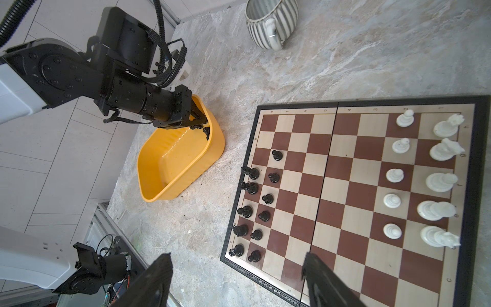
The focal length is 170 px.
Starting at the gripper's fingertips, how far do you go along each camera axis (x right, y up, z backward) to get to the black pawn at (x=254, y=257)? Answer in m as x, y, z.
[0.031, -0.086, -0.181]

